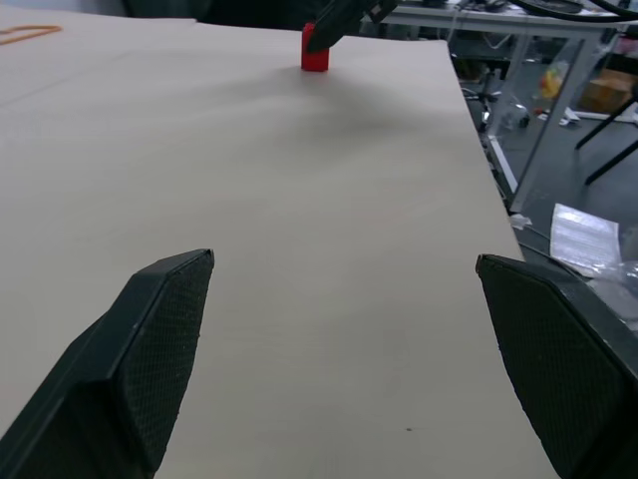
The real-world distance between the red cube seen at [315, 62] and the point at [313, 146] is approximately 194 millimeters.
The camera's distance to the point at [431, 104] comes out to 367 millimeters.
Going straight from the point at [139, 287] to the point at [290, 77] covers 399 millimeters.
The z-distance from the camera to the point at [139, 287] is 72 millimeters.
